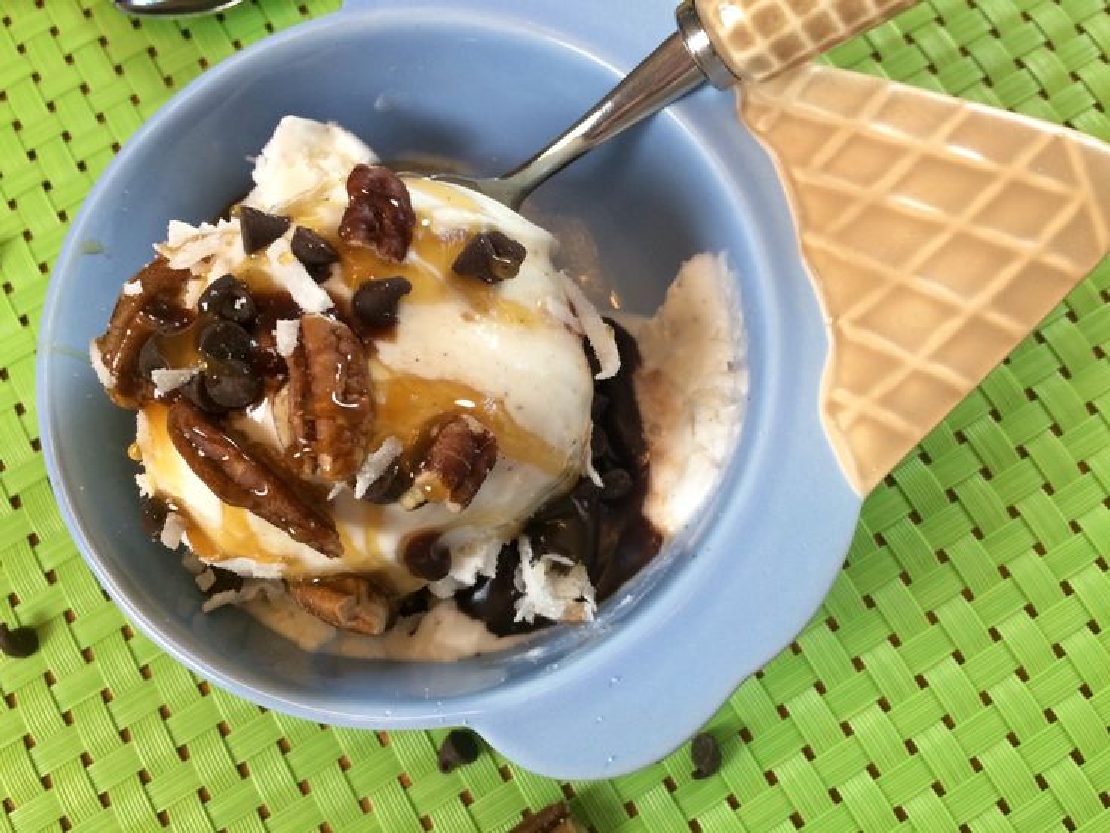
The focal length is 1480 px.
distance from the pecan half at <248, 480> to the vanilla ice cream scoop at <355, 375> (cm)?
2.0 cm

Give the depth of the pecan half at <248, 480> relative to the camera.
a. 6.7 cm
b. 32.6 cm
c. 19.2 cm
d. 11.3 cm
c

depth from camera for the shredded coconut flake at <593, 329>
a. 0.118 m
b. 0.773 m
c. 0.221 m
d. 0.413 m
c

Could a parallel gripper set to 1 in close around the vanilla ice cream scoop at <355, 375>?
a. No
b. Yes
a

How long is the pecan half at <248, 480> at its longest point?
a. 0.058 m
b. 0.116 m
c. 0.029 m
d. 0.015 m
c

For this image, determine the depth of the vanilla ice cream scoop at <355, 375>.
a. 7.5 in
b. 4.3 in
a

